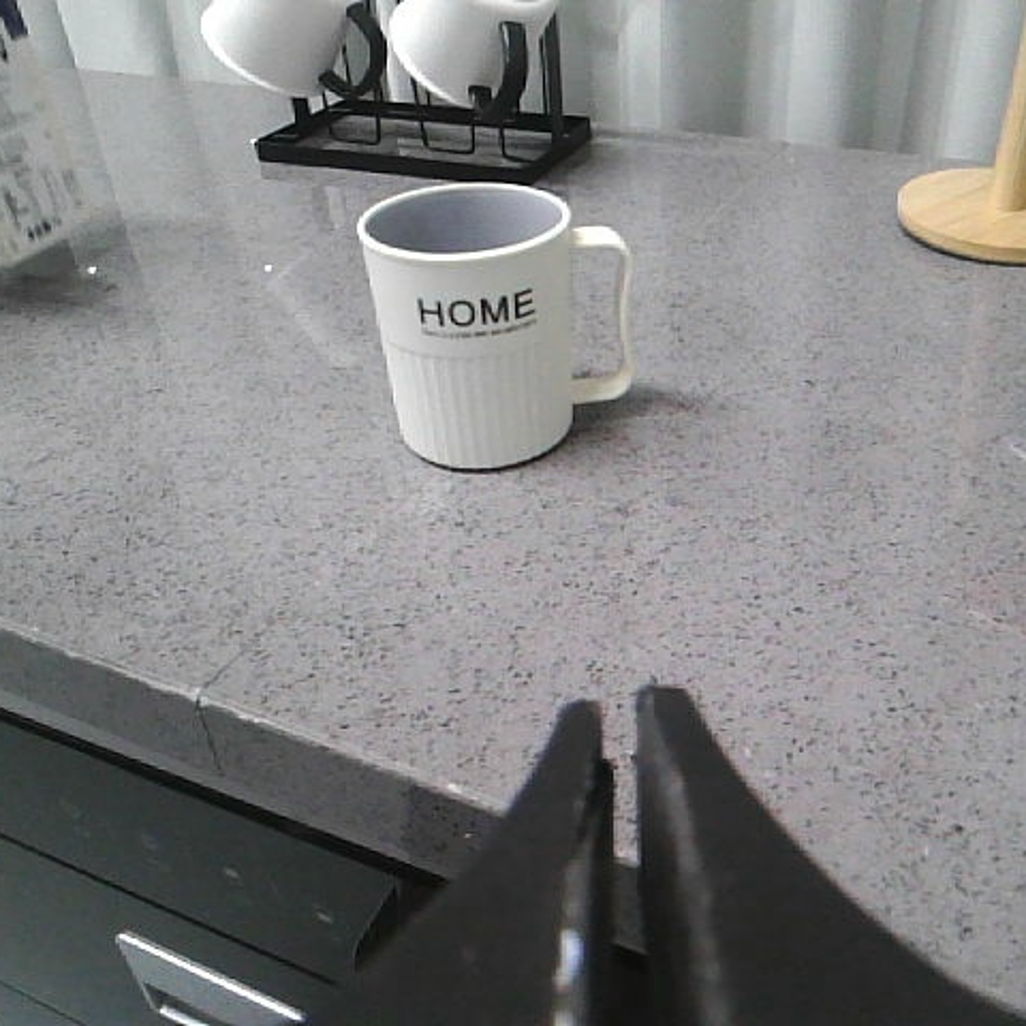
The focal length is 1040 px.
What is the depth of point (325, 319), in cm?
55.2
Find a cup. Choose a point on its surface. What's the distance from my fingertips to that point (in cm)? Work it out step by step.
Where the fingertips would meet: at (634, 775), depth ≈ 11.7 cm
Cup: at (471, 257), depth ≈ 35.1 cm
Ahead = object depth - fingertip depth = 35.1 - 11.7 = 23.4 cm
Right of the fingertips ≈ -5.3 cm
Down from the fingertips ≈ -11.0 cm
Total distance = sqrt(ahead^2 + right^2 + down^2) = sqrt(23.4^2 + (-5.3)^2 + (-11.0)^2) = 26.4 cm
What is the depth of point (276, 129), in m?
0.89
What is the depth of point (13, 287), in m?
0.61
